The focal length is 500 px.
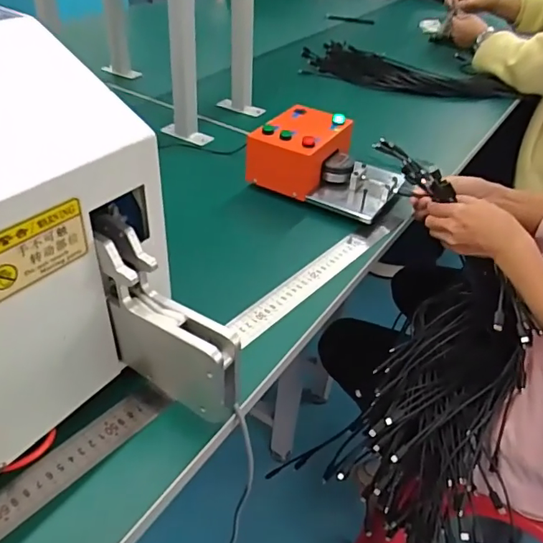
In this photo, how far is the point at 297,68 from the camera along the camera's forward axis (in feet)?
4.108

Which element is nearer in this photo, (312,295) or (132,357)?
(132,357)

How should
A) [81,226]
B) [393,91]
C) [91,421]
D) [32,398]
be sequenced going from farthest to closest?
[393,91] → [91,421] → [32,398] → [81,226]

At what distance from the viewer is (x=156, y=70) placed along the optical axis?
1196 mm

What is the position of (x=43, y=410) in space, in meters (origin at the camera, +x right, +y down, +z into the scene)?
(-0.193, 0.118, 0.423)

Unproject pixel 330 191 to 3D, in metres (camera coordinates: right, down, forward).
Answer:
(0.092, -0.125, 0.784)

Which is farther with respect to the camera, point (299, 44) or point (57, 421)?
point (299, 44)

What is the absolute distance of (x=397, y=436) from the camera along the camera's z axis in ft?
2.260

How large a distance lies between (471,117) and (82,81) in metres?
0.980

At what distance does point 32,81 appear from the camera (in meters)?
0.369

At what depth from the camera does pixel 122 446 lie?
0.437 metres

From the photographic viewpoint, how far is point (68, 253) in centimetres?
36.4

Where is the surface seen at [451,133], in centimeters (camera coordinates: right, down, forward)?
(39.6, -30.4, 110.1)

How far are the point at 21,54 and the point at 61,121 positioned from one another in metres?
0.072

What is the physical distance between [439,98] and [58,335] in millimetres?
1083

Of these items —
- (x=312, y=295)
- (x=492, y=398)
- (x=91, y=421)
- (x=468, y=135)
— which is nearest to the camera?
(x=91, y=421)

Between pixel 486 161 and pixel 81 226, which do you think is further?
pixel 486 161

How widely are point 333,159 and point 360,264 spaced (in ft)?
0.677

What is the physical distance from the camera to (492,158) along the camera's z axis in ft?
4.355

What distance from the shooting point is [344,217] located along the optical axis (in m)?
0.730

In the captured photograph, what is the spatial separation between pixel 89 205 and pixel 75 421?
0.206 metres

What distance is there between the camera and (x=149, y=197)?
1.353 feet

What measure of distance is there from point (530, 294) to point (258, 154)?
16.49 inches
